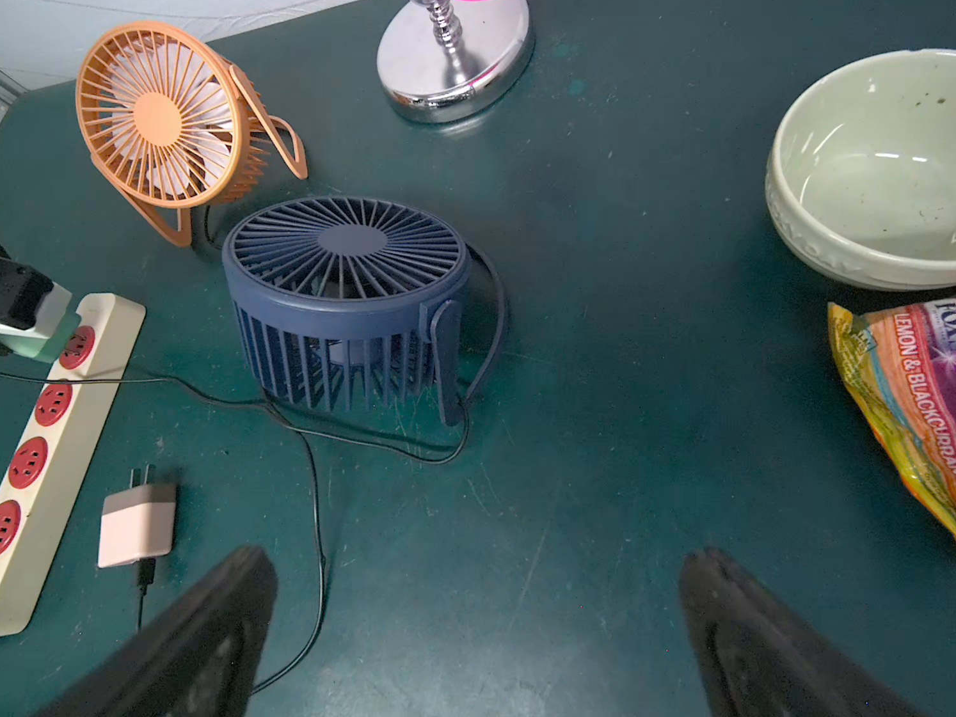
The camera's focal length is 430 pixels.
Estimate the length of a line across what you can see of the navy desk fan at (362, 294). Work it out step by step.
Physical size ≈ 12.9 cm
Edges: (349, 408), (374, 199)
Size in pixels = √((374 - 349)² + (408 - 199)²) = 210 px
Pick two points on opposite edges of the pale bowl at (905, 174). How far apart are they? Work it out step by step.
Physical size ≈ 11.9 cm
Edges: (916, 50), (916, 290)
Size in pixels = 290 - 50 = 240 px
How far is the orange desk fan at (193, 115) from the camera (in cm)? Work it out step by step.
Physical size ≈ 14.0 cm
Edges: (114, 185), (243, 72)
Size in pixels = √((243 - 114)² + (185 - 72)²) = 171 px
Distance from the camera = focal length × physical size / size in pixels = 430 × 14.0 / 171 = 35.2 cm
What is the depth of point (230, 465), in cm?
32.4
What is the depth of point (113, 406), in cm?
37.8
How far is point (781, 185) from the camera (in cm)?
21.4
